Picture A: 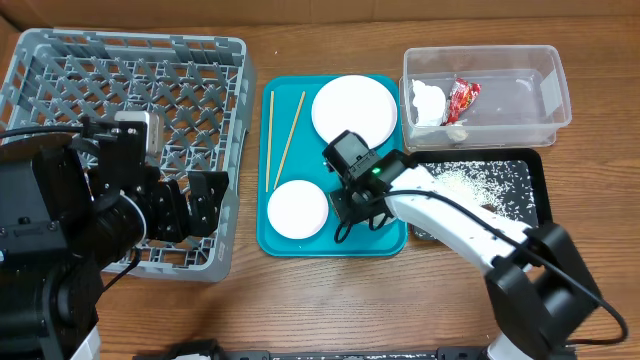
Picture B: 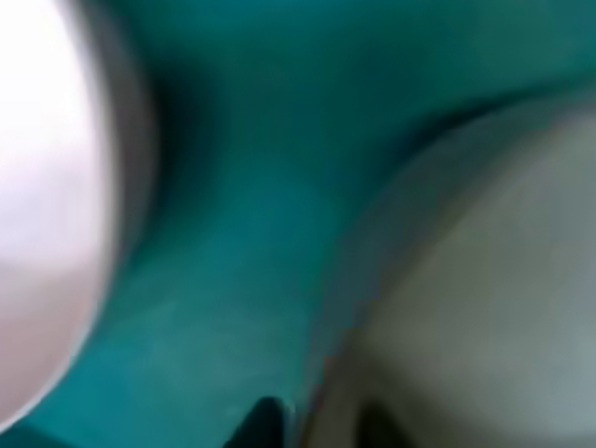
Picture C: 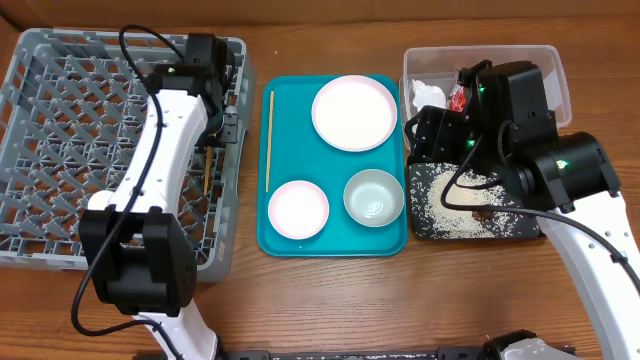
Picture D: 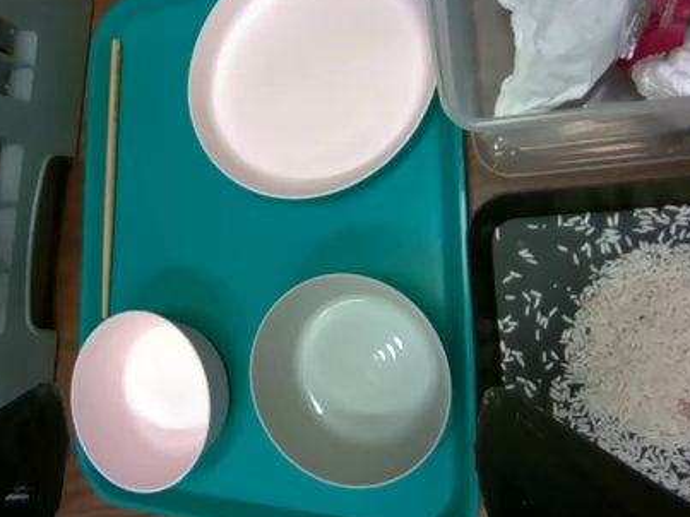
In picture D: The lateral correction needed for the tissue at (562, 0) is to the right.
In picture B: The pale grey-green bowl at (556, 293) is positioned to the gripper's right.
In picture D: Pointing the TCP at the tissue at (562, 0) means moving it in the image up.
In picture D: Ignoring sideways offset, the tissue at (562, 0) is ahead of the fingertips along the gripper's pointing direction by 25 cm.
